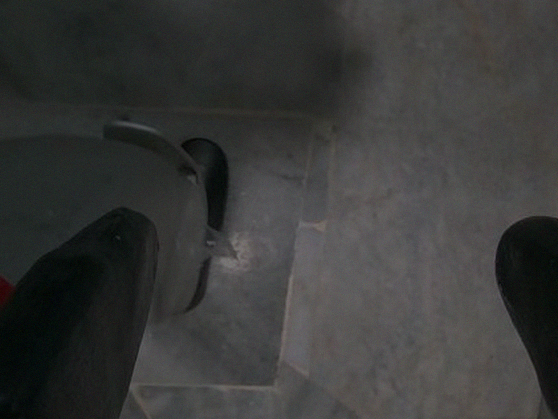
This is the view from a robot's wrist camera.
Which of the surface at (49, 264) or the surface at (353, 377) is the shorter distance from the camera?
The surface at (49, 264).
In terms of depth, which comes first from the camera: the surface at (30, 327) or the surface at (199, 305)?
The surface at (30, 327).
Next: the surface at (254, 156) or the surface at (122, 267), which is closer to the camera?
The surface at (122, 267).
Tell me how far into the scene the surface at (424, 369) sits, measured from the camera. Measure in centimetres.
Roughly 65.8 centimeters.
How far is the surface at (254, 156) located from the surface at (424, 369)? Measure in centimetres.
Roughly 32.9 centimeters.
